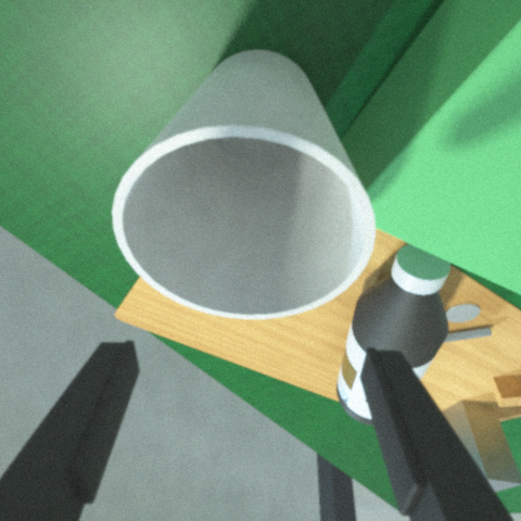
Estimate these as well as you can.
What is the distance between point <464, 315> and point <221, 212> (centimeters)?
23.7
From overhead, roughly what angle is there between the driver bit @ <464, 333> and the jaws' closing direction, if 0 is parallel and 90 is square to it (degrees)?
26
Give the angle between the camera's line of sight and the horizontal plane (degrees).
43
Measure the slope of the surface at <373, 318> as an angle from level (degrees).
67
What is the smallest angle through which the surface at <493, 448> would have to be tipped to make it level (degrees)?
90
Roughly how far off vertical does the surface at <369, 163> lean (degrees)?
0
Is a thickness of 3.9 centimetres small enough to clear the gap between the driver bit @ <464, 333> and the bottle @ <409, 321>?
No
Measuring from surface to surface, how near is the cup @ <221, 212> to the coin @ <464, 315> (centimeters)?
19.2
